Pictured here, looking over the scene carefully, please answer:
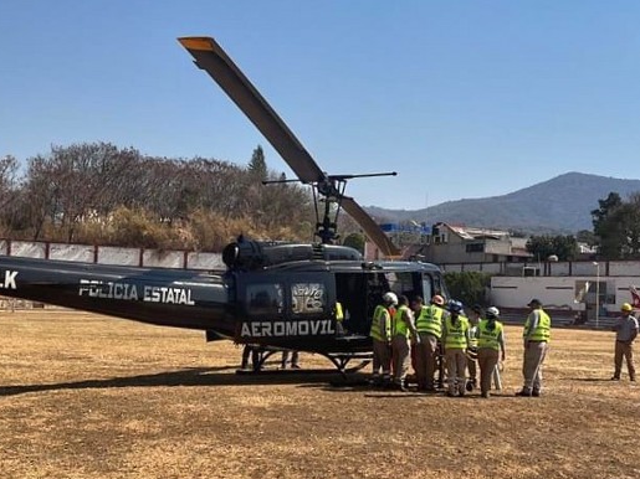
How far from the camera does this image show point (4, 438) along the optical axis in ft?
28.6

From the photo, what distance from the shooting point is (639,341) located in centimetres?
3312

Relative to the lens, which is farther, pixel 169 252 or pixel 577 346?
pixel 169 252

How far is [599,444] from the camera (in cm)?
949

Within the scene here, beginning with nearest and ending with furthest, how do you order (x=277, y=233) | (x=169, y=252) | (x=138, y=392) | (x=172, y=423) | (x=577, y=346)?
(x=172, y=423), (x=138, y=392), (x=577, y=346), (x=169, y=252), (x=277, y=233)

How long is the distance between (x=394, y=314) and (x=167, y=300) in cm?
430

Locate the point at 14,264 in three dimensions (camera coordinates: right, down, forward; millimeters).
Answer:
(-5080, 423, 11880)

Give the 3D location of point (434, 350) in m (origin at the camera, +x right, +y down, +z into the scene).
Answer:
(2.15, 2.10, 13.77)

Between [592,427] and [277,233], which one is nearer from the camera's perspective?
[592,427]

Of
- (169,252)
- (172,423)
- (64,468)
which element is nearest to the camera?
(64,468)

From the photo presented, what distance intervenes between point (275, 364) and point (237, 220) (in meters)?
57.7

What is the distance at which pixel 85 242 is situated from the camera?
6164 cm

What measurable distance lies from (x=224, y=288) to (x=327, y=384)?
2.85 m

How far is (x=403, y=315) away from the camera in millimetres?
13622

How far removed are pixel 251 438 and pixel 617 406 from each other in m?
6.99

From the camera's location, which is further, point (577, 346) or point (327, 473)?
point (577, 346)

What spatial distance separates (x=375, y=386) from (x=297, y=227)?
209 ft

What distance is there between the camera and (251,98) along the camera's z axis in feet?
37.7

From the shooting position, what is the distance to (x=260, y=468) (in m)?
7.73

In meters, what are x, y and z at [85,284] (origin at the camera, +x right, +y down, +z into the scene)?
(-4.01, 0.77, 12.24)

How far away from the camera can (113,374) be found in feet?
49.1

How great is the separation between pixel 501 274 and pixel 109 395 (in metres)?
63.9

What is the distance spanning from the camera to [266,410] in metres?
11.1
